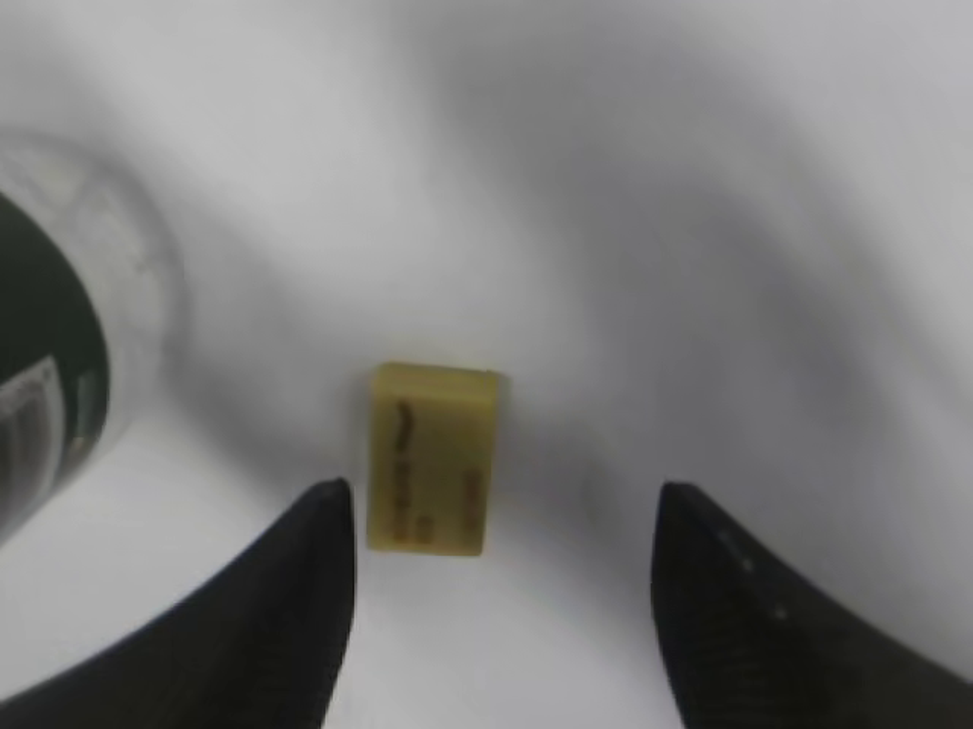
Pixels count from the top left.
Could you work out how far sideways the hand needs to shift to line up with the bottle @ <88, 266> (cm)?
left: 5.9 centimetres
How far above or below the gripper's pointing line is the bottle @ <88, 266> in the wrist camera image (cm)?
up: 4.4 centimetres
